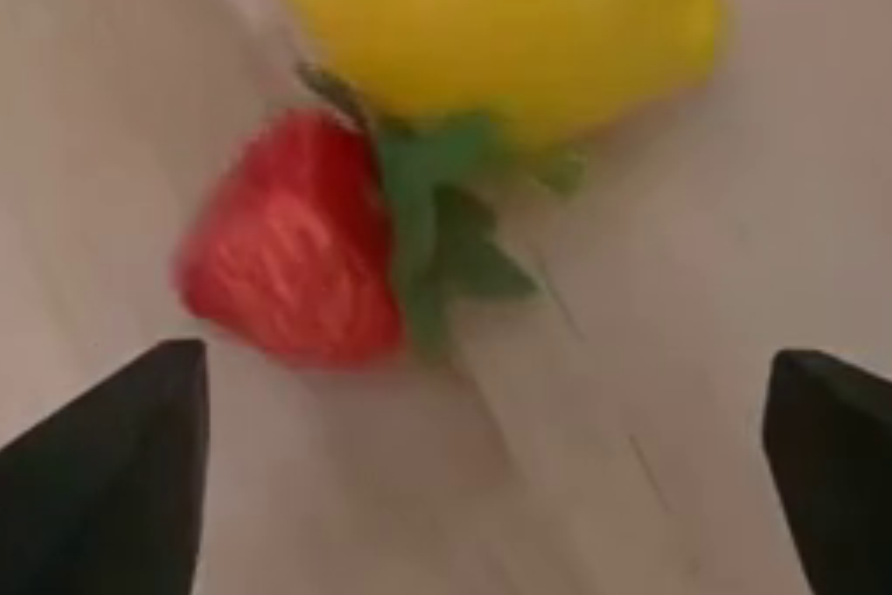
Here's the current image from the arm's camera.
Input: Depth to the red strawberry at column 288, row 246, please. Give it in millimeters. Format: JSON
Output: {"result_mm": 130}
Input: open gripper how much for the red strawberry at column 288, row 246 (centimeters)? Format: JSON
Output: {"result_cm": 2.6}
